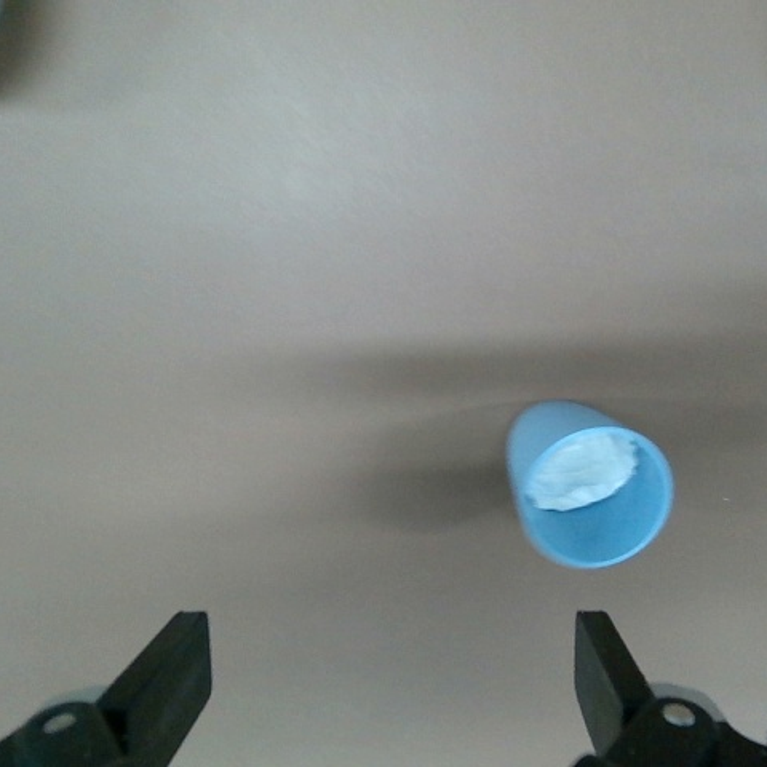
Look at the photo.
Estimate the distance from the fingertips to the bright cup @ (604, 534).
about 22.2cm

